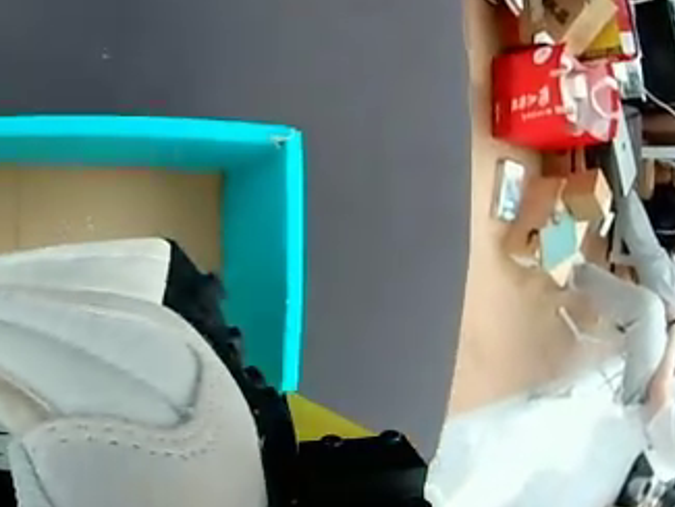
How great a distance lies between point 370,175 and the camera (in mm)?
359

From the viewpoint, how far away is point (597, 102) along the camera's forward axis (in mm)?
1246

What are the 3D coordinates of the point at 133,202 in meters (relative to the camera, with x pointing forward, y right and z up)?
(0.276, -0.138, 0.034)

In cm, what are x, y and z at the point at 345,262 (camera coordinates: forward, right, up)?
(36.0, 0.7, -0.8)

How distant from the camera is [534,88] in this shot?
1.20 metres

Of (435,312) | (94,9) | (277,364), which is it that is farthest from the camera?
(435,312)

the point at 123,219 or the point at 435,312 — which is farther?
the point at 435,312

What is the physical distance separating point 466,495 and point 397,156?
1.85 m

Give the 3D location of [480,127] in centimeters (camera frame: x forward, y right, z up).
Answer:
(138.0, 49.3, 40.5)

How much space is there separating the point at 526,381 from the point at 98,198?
184.4cm

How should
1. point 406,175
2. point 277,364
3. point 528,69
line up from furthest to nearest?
point 528,69 > point 406,175 > point 277,364

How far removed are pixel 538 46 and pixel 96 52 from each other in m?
1.34

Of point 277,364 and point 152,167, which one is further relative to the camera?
point 152,167

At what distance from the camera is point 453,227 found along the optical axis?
40.7 centimetres

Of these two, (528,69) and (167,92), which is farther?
(528,69)

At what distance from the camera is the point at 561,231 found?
54.95 inches

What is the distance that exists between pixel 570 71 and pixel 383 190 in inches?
46.66

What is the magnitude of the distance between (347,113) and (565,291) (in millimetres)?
1742

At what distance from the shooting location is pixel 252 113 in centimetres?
30.8

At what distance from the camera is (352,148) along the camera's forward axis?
1.141ft

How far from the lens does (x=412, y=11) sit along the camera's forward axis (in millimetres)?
359

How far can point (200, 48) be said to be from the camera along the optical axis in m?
0.28

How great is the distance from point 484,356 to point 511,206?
54.3cm
